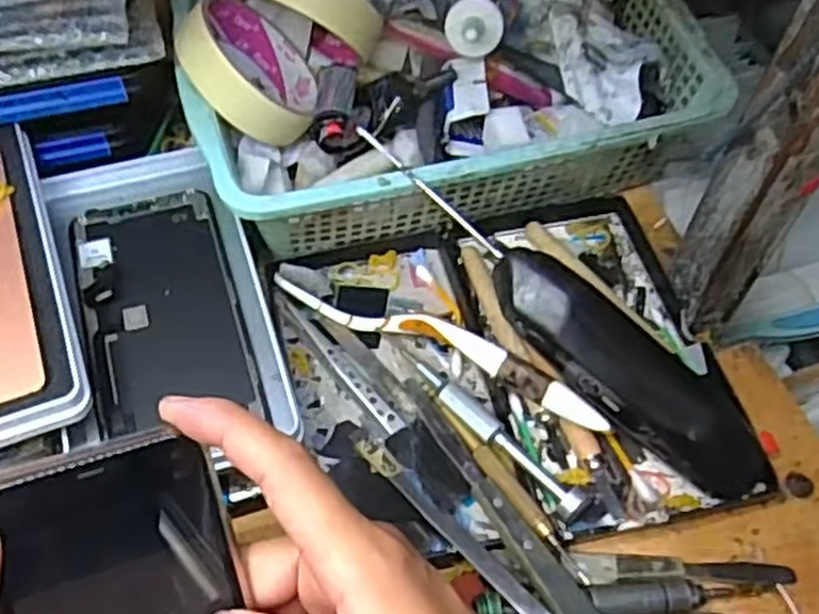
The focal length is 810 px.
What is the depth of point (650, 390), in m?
0.347
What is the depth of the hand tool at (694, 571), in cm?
34.3
